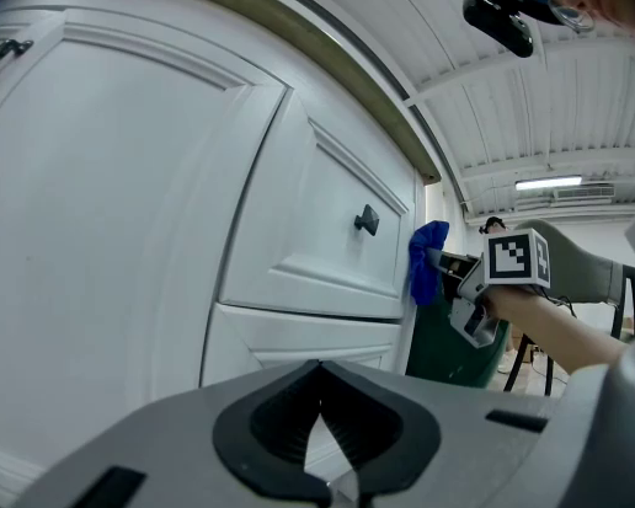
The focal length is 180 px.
Operator: Based on this photo, what's the distance between the spot at pixel (374, 209) and the spot at pixel (193, 372), in metres?
Robot: They're about 0.268 m apart.
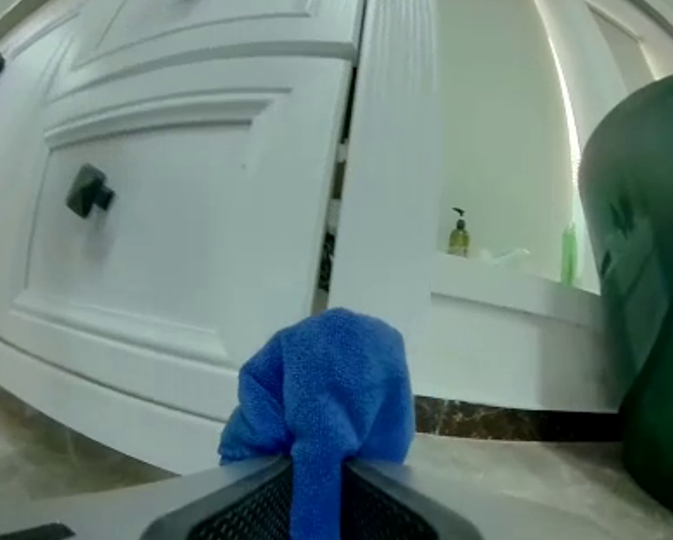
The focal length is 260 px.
Operator: Based on this photo, what's the distance between the spot at pixel (160, 464) and the spot at pixel (320, 511), in metres?
Robot: They're about 0.122 m apart.
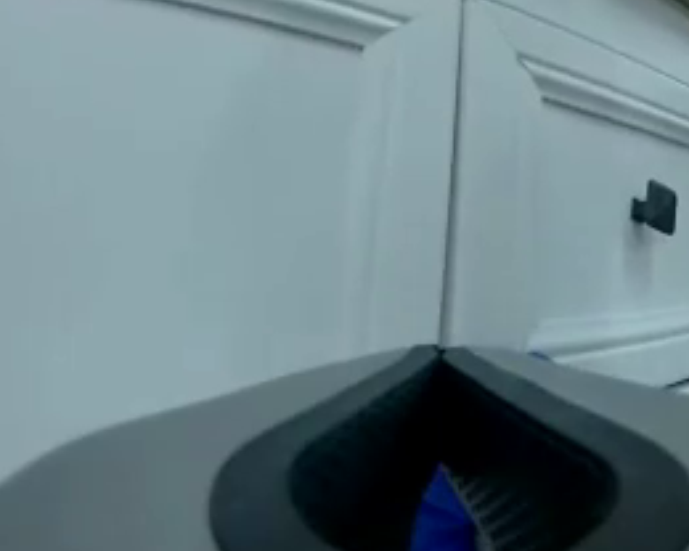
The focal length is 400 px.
Operator: Based on this photo, what's the distance between the spot at pixel (335, 178) and the spot at pixel (653, 369), in metres?
Robot: They're about 0.222 m apart.
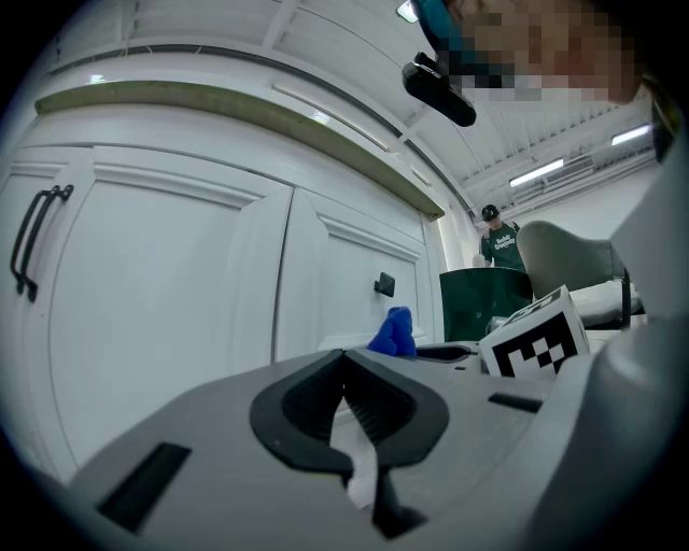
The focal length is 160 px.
Operator: Based on this photo, what's the distance between the spot at pixel (459, 243) and the spot at pixel (474, 186), in metres?
Robot: They're about 1.271 m apart.
